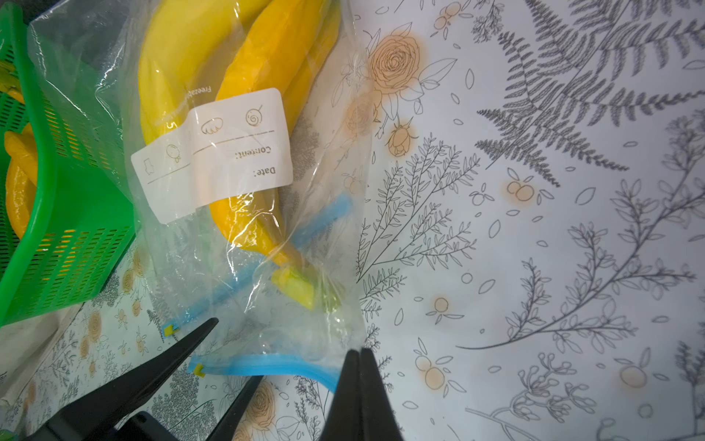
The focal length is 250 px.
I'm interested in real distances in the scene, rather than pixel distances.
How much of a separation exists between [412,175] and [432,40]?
8.9 centimetres

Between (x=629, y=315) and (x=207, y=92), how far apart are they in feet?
0.85

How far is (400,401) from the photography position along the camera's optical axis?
0.16 m

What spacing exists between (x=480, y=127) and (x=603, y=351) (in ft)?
0.42

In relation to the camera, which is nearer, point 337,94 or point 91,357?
point 337,94

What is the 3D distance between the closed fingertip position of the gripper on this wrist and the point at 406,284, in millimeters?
79

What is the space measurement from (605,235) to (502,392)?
0.10 metres

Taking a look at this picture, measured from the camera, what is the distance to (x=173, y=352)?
0.589 feet

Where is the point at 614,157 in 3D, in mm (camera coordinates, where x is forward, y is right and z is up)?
(126, 132, 31)

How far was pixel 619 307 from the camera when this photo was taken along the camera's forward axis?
0.12 m

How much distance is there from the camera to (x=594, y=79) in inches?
5.20

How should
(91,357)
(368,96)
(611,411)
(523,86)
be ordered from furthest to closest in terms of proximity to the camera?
(91,357)
(368,96)
(523,86)
(611,411)

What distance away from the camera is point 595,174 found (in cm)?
12.9

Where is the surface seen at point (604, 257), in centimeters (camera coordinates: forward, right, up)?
(12.4, 12.6, -1.6)

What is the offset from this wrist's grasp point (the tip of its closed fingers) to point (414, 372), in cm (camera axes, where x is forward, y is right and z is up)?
(6.4, 3.8, -3.9)

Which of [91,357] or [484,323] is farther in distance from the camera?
[91,357]

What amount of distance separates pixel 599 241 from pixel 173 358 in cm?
27.3

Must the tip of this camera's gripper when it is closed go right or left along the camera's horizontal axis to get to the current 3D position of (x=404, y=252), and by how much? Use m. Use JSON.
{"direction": "right", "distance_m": 0.033}

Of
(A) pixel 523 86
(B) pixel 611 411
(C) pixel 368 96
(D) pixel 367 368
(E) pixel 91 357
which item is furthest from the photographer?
(E) pixel 91 357

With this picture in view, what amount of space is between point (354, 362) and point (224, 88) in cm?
16.1

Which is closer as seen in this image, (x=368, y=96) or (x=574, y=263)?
(x=574, y=263)

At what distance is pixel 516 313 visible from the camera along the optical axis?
13.8cm

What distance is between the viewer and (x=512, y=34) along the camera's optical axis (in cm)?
15.1

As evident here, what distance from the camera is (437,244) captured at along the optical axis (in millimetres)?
160

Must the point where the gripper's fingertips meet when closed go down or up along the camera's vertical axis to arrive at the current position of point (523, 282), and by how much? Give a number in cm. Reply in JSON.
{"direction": "up", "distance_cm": 2.0}

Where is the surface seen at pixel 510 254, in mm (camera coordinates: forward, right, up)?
(142, 89, -17)

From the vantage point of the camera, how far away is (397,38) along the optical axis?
183mm
